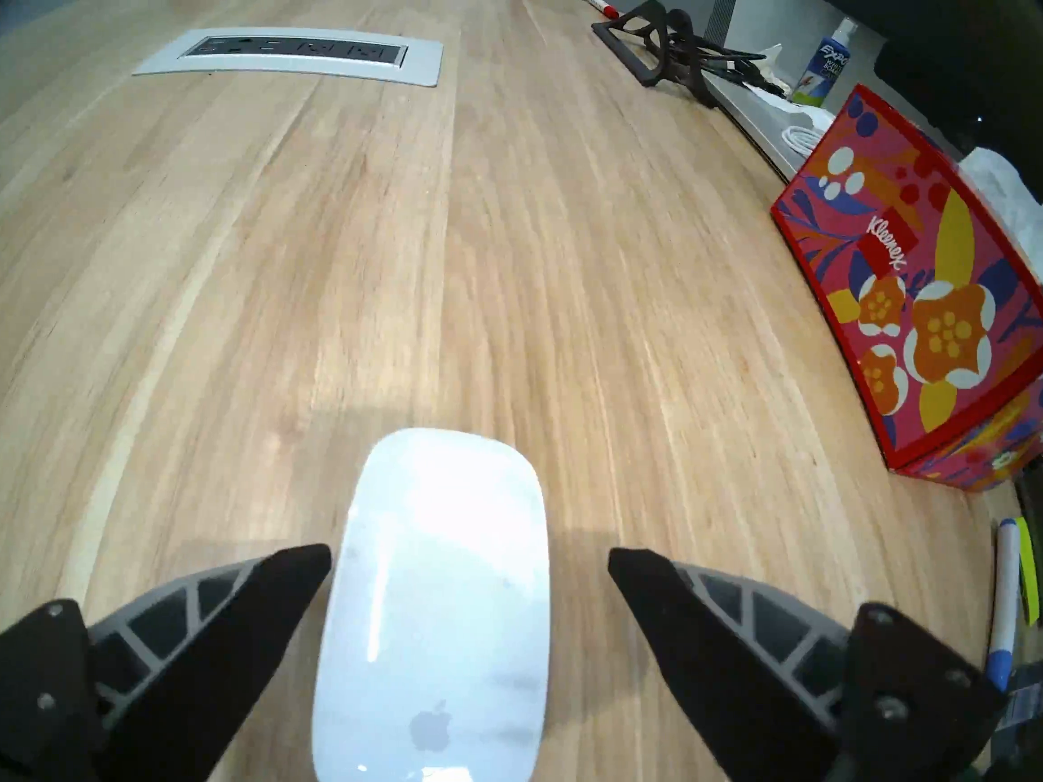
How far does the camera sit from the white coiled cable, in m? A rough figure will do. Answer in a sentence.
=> From the lens, the white coiled cable is about 0.37m away.
